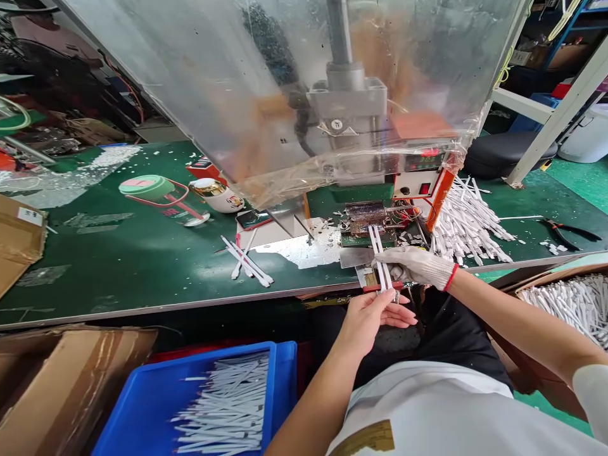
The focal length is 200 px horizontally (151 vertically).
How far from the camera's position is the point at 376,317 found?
26.0 centimetres

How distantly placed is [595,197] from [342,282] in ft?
7.47

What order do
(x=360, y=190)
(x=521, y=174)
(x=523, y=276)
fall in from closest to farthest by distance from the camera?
(x=360, y=190), (x=521, y=174), (x=523, y=276)

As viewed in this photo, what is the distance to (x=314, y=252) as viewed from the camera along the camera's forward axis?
1.633 ft

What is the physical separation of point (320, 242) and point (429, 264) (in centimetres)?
28.9

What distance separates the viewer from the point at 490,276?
0.90m

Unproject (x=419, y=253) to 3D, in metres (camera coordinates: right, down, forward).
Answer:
(0.185, 0.057, 0.291)

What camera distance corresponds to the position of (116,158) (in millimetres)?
1122

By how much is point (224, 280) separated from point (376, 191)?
1.371 feet

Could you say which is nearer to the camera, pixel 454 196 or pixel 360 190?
pixel 360 190

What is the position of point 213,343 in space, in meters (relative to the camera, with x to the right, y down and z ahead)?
(-0.459, 0.839, 1.340)

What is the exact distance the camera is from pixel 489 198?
17.34 inches

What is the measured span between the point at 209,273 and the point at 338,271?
28.9 centimetres

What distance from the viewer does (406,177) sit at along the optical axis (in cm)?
26.7

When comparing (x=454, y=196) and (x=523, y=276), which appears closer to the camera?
(x=454, y=196)

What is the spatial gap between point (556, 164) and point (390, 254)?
246.6 cm

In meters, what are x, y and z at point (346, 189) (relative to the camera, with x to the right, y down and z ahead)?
(0.062, -0.077, 0.297)

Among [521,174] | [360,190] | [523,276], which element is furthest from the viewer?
[523,276]

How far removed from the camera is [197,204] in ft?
2.25

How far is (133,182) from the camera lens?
591mm

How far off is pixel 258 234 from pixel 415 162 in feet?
1.52

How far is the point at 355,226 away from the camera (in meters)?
0.41
